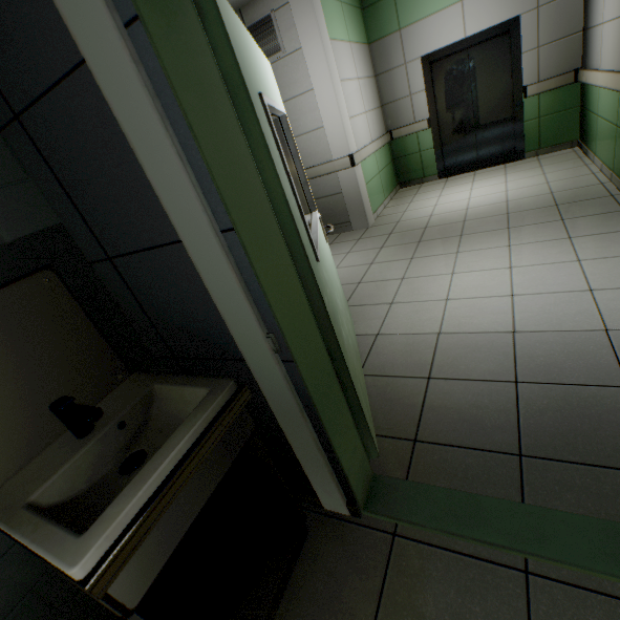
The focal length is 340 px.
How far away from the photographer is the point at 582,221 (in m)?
3.31

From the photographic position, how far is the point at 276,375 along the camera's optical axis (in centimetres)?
123

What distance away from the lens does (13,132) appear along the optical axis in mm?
1134

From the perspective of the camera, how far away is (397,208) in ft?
19.6

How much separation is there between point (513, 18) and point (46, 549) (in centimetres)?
762

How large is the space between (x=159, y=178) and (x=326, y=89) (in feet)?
15.2

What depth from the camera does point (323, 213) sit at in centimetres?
574

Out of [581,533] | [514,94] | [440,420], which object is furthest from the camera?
[514,94]

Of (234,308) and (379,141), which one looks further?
(379,141)

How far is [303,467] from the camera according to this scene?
1.53 metres

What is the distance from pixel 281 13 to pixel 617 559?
19.6 ft

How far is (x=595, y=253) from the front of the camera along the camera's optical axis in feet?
9.11

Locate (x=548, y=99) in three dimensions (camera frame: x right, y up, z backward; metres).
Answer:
(3.93, 3.48, -5.44)

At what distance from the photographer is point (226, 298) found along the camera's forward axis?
1.11 metres

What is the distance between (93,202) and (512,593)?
2.00 m

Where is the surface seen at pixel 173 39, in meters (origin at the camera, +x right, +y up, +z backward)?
(-0.32, 0.65, -0.82)

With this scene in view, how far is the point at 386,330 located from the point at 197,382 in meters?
1.93

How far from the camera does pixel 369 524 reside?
1544 millimetres

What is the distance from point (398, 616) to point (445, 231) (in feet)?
13.2

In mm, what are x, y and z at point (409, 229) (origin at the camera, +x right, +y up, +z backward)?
(1446, 1164, -4810)

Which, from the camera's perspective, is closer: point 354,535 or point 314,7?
point 354,535

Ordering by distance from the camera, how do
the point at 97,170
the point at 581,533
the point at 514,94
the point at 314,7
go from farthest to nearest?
the point at 514,94, the point at 314,7, the point at 581,533, the point at 97,170

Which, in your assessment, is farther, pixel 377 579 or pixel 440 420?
pixel 440 420
